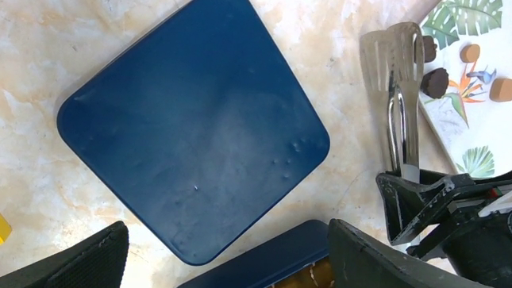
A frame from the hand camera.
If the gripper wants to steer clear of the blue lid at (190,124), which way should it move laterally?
Right.
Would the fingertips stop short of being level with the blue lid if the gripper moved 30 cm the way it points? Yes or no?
No.
